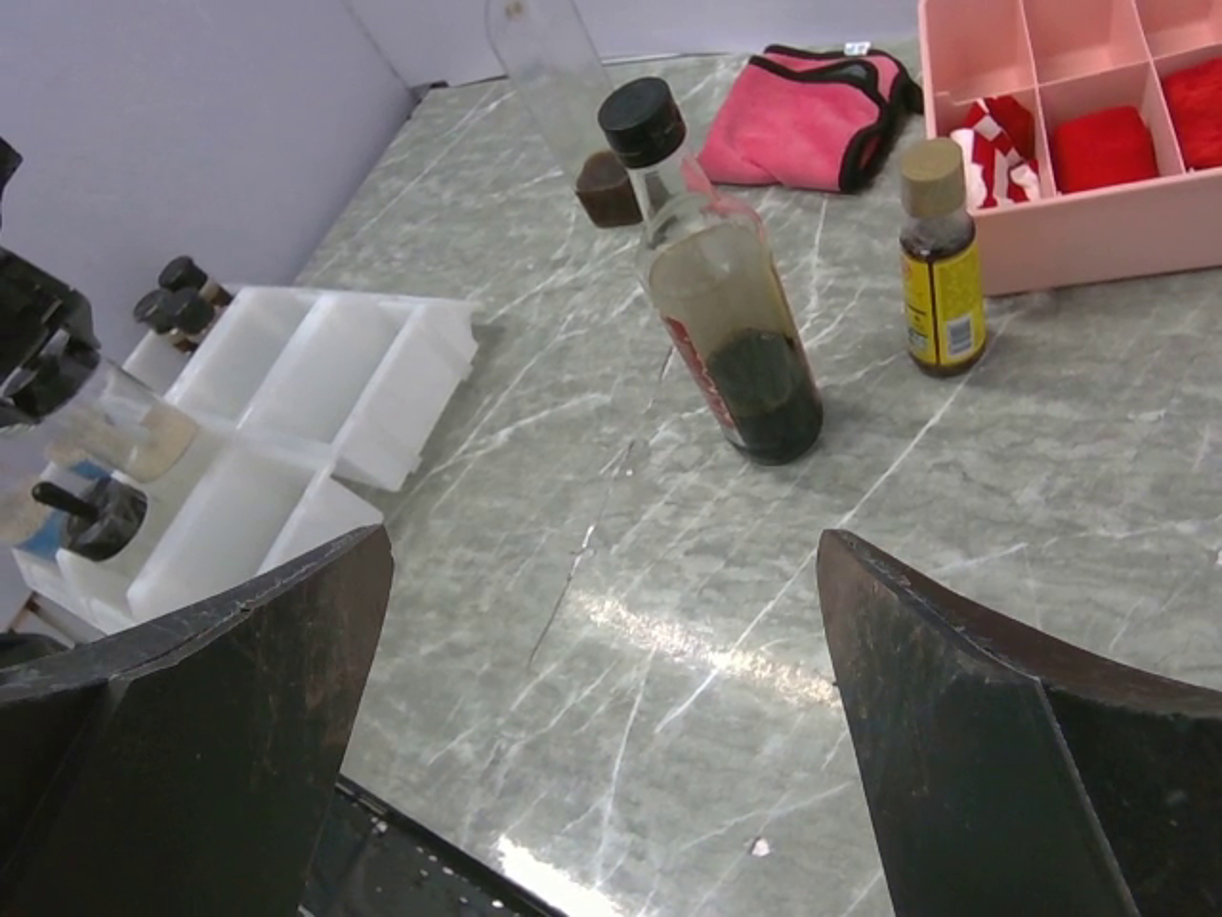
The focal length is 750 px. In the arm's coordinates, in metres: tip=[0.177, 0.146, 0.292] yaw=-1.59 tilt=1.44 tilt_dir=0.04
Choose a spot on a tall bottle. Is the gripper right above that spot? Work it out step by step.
Tall bottle: at (711, 277)
Going straight down, the gripper lands at: (852, 771)
Error right in the image ≈ -0.008 m
Error up in the image ≈ 0.190 m
Image right, in the arm's axes = (cos(yaw), sin(yaw)) = (cos(-1.59), sin(-1.59)) = (-0.019, -1.000)
Image up, in the arm's axes = (-sin(yaw), cos(yaw)) = (1.000, -0.019)
Move = error right · image right + error up · image up = -0.008 · (-0.019, -1.000) + 0.190 · (1.000, -0.019) = (0.190, 0.004) m
Target = tip + move = (0.177, 0.146) + (0.190, 0.004) = (0.367, 0.150) m
Distance to move = √(0.190² + 0.004²) = 0.190 m
Lined up (within 0.02 m)? 0.190 ≥ 0.02, so no
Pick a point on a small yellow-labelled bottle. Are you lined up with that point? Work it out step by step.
Small yellow-labelled bottle: at (944, 297)
Going straight down, the gripper lands at: (852, 771)
Error right in the image ≈ 0.094 m
Error up in the image ≈ 0.224 m
Image right, in the arm's axes = (cos(yaw), sin(yaw)) = (cos(-1.59), sin(-1.59)) = (-0.019, -1.000)
Image up, in the arm's axes = (-sin(yaw), cos(yaw)) = (1.000, -0.019)
Move = error right · image right + error up · image up = 0.094 · (-0.019, -1.000) + 0.224 · (1.000, -0.019) = (0.222, -0.098) m
Target = tip + move = (0.177, 0.146) + (0.222, -0.098) = (0.399, 0.048) m
Distance to move = √(0.222² + (-0.098)²) = 0.243 m
Lined up (within 0.02 m)? 0.243 ≥ 0.02, so no
